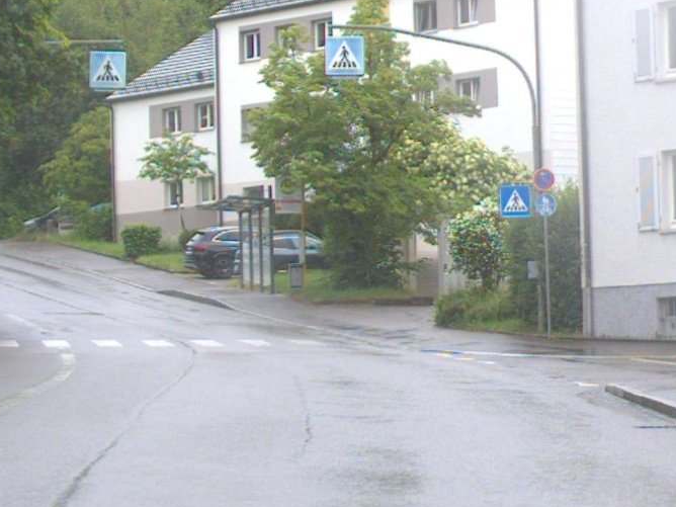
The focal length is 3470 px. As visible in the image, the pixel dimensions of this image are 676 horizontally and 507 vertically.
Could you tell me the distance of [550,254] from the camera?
2688 inches

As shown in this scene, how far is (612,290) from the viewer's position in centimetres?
6561

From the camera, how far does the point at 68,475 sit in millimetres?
23048

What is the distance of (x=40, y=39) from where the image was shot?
70.8m

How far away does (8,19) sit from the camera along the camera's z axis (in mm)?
71997

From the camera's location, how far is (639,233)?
212ft
